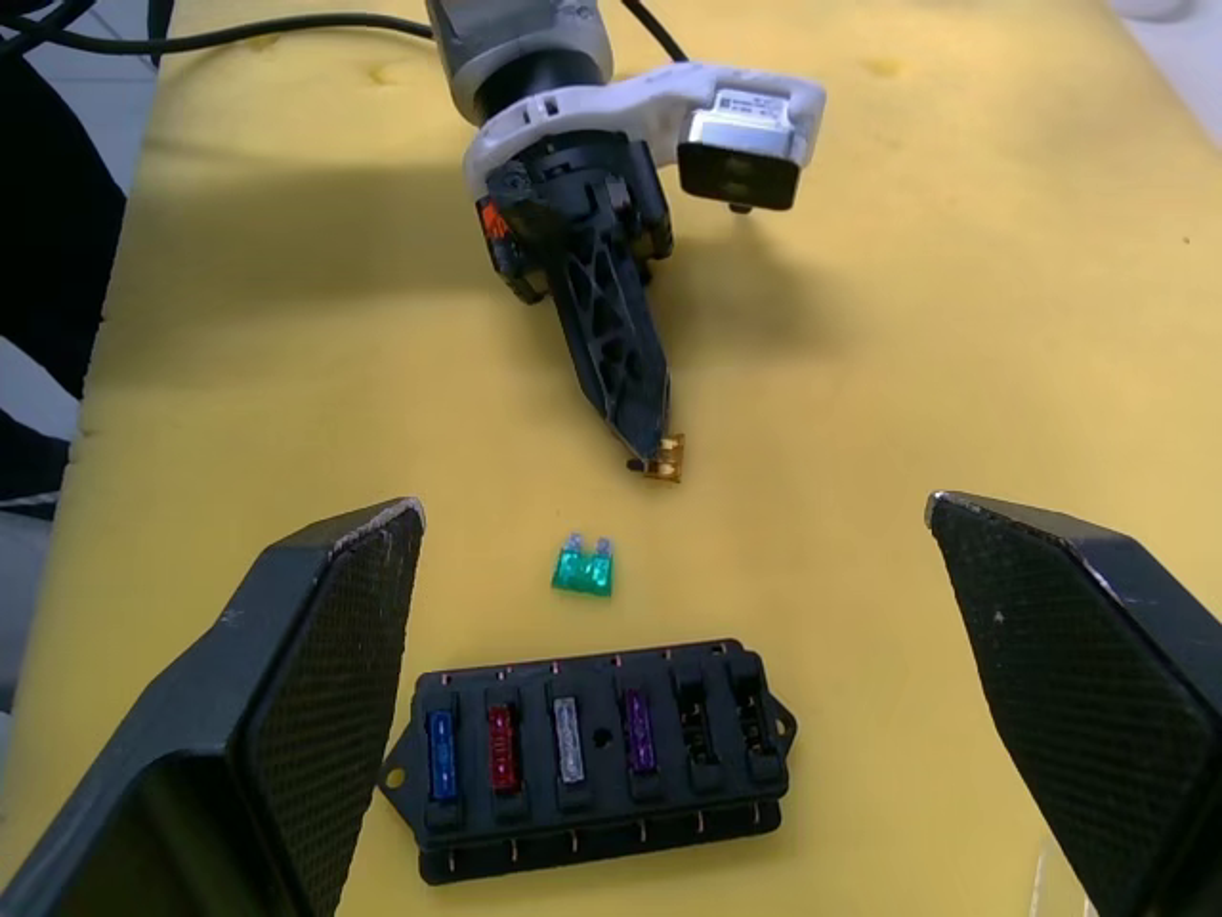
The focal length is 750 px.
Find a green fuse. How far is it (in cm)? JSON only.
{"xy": [587, 572], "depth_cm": 22.8}
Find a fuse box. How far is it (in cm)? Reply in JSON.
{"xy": [594, 759], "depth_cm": 18.0}
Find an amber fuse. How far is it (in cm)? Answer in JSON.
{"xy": [667, 465], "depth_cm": 25.0}
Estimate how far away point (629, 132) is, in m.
0.246
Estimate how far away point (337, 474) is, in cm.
23.8
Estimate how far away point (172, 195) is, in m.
0.289
